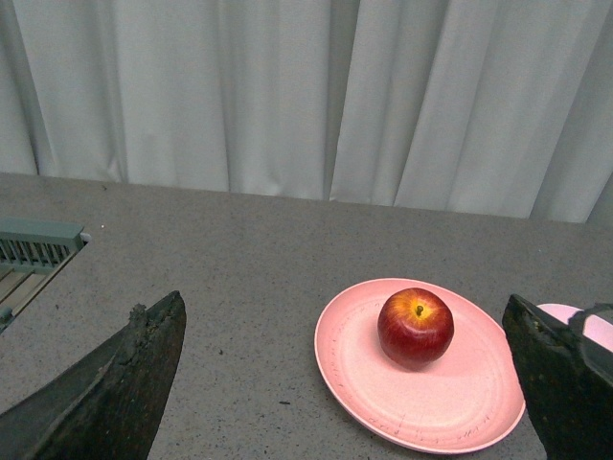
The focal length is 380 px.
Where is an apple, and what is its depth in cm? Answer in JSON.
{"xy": [416, 320], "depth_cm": 39.5}
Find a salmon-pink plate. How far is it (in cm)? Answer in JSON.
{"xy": [456, 406], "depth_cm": 38.8}
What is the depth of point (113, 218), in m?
0.655
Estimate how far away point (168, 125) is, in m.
0.697
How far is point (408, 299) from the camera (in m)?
0.413
